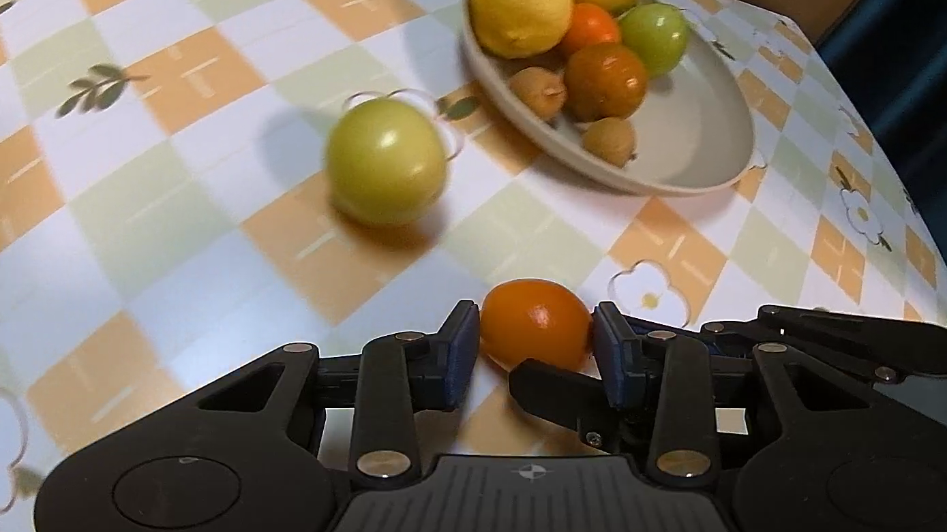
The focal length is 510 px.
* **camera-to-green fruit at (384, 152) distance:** 168 millimetres.
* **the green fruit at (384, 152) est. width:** 44 millimetres.
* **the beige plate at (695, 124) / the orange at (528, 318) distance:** 211 millimetres.
